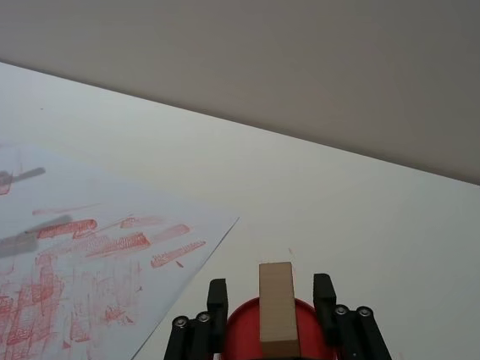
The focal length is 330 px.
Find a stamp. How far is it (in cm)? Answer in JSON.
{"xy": [277, 311], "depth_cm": 14.8}
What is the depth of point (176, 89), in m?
0.427
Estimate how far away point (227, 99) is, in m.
0.402
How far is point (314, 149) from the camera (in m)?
0.367
